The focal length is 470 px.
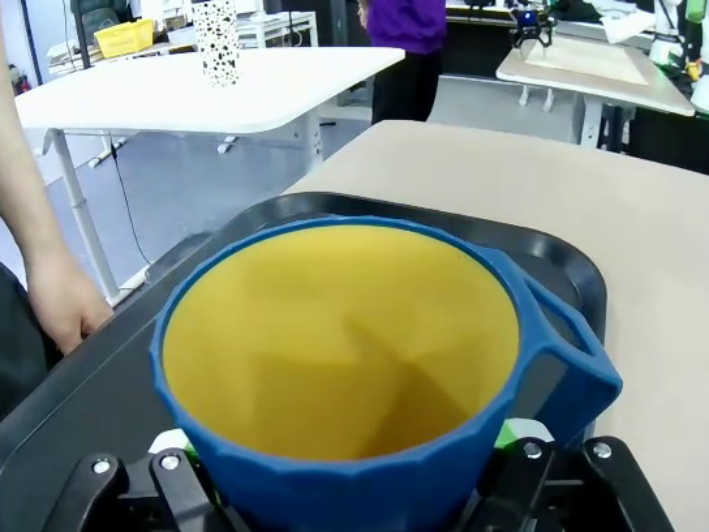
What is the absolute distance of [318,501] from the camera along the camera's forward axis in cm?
7.5

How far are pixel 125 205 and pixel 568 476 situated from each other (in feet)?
8.853

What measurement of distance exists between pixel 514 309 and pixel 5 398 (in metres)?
0.296

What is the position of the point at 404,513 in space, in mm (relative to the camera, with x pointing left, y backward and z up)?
(-10, -81, -47)

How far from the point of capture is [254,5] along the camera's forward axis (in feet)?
14.988

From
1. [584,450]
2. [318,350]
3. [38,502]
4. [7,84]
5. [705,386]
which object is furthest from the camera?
[7,84]

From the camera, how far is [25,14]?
453.3cm

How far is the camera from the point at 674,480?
0.167 metres

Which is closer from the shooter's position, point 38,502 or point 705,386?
point 38,502

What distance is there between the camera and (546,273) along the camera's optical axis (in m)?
0.295

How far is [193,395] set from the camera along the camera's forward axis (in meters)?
0.104

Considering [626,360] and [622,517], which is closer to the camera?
[622,517]

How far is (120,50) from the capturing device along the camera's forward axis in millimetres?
2641

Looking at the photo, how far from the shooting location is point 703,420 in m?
0.189

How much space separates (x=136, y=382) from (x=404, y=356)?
0.170 metres

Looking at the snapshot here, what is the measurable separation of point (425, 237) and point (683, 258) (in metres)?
0.297

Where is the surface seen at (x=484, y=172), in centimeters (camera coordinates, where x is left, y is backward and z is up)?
(-12.4, -43.2, 8.8)

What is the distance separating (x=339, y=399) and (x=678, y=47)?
86.39 inches

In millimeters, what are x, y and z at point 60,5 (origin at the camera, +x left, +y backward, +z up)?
(3767, -4551, 3318)

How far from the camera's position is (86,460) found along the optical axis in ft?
0.295

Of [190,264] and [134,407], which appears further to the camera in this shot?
[190,264]

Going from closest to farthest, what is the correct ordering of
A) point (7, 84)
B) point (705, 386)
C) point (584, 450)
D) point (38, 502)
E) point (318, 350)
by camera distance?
1. point (584, 450)
2. point (318, 350)
3. point (38, 502)
4. point (705, 386)
5. point (7, 84)

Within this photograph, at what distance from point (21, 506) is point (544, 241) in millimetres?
349
